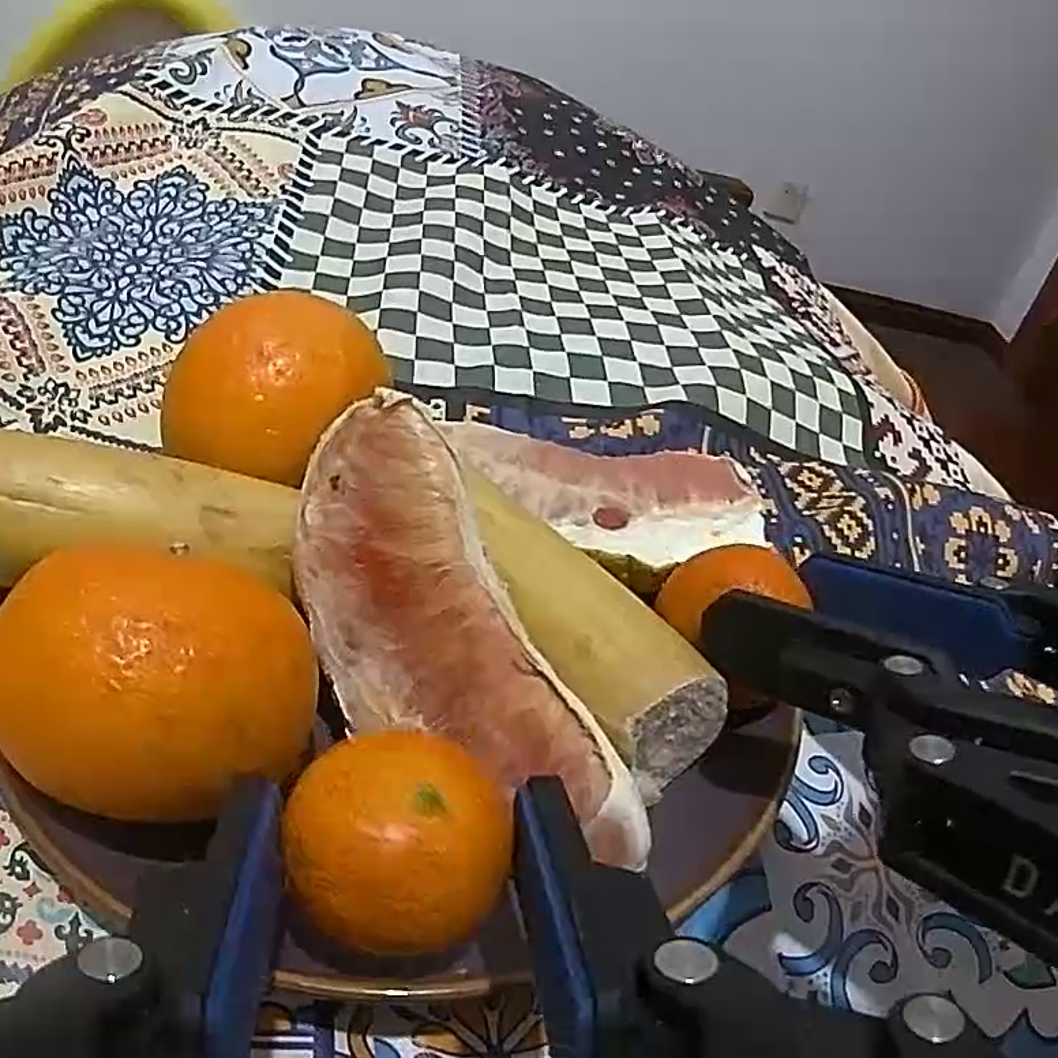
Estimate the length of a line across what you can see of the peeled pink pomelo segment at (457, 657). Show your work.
Real size ≈ 3.9 cm
Edges: (347, 718), (518, 624)
Apparent size = √((518 − 347)² + (718 − 624)²) = 195 px
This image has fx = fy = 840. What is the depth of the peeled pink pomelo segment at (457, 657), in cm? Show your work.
Depth = focal length × real size ÷ apparent size = 840 × 3.9 ÷ 195 = 16.8 cm
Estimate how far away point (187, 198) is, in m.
0.344
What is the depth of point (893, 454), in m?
0.334
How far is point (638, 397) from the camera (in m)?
0.303
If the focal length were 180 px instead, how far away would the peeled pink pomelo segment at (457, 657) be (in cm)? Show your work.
Depth = focal length × real size ÷ apparent size = 180 × 3.9 ÷ 195 = 3.6 cm
